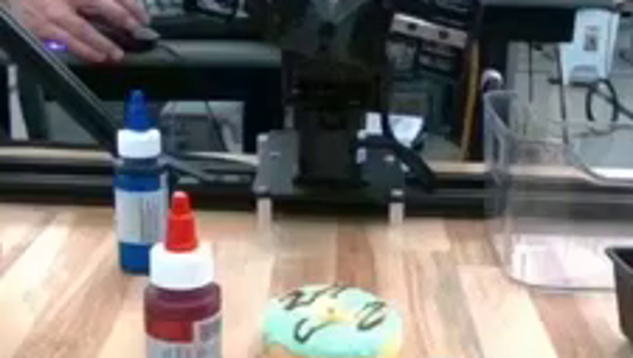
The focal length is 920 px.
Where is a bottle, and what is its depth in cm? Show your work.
Pixel: (178, 294)
Endpoints: (147, 322), (220, 322)
Size in the image = 220 - 147 = 73 px
Real size ~ 3.2 cm
Distance = focal length * real size / size in the image = 920 * 3.2 / 73 = 40.3 cm
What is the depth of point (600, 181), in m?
0.643
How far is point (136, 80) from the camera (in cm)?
107.8
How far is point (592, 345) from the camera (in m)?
0.557
